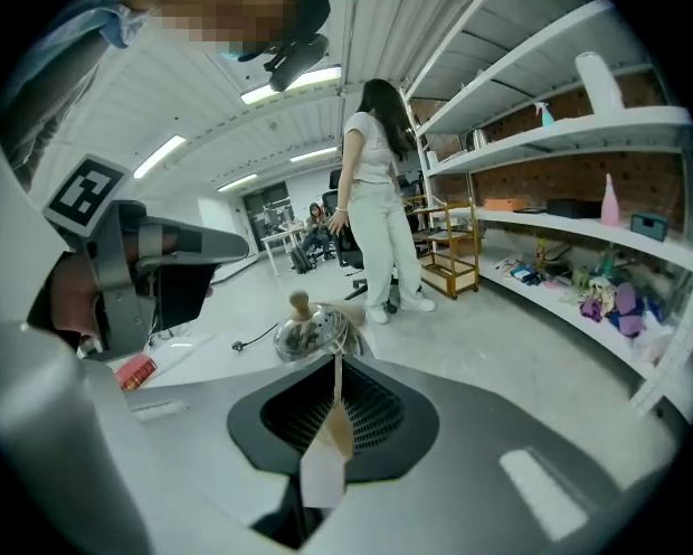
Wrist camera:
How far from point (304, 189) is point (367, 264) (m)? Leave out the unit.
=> 4.55
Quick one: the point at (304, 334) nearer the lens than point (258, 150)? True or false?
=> true
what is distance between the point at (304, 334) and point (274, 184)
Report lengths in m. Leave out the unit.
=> 5.63
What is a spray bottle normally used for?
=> It is used to spray liquid, such as water or cleaner, in a mist or stream.
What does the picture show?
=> A fisheye view of a bright workshop-like room with a standing person in light clothes, white shelves of assorted items, and a hand-held gripper in the foreground.
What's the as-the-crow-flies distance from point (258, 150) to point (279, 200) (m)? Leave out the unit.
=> 1.67
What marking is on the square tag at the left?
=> A black-and-white square code pattern
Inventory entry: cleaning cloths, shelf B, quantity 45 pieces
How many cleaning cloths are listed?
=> 45 pieces
